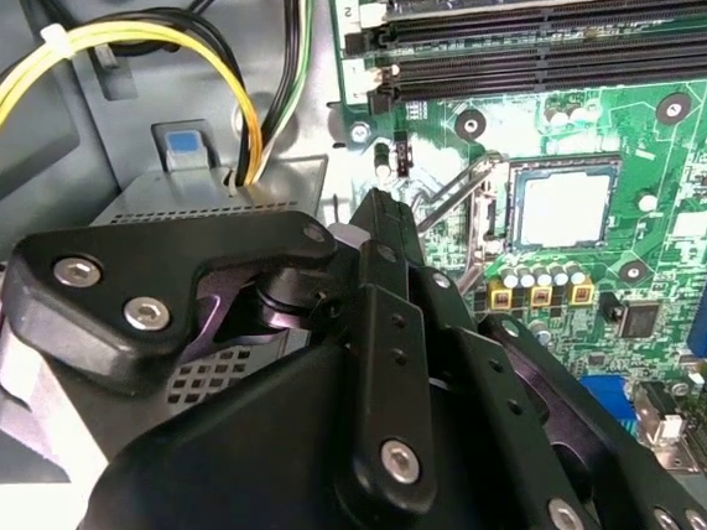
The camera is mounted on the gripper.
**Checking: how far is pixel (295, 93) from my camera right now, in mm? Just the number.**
178

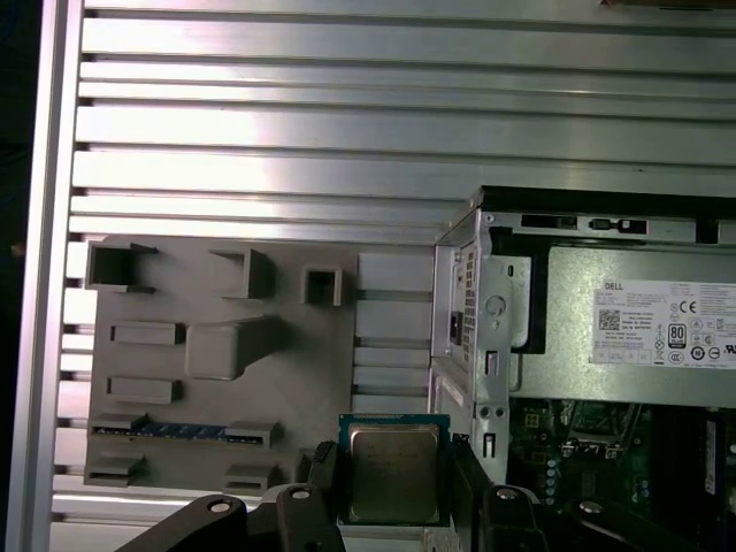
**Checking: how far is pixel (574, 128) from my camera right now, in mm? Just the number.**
389

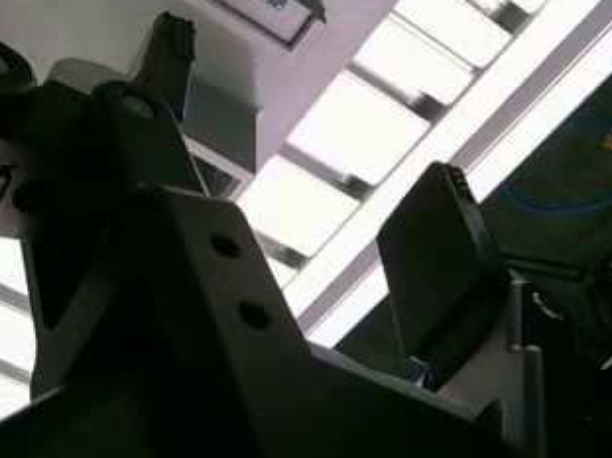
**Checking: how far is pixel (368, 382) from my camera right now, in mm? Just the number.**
88

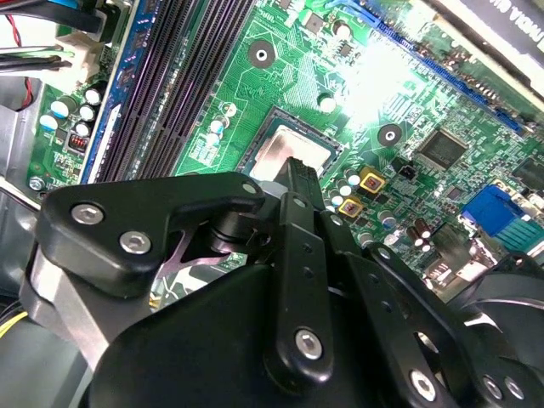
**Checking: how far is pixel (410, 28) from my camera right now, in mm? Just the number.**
104

